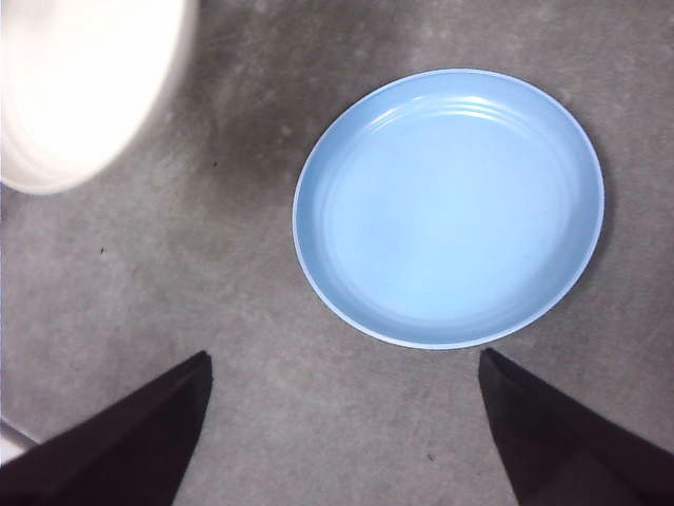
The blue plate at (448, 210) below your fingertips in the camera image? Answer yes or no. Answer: No.
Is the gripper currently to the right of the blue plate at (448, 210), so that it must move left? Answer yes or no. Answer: no
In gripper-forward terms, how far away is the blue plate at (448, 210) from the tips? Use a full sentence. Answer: The along-axis distance from the fingertips to the blue plate at (448, 210) works out to 210 mm.
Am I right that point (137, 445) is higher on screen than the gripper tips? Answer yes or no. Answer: No.
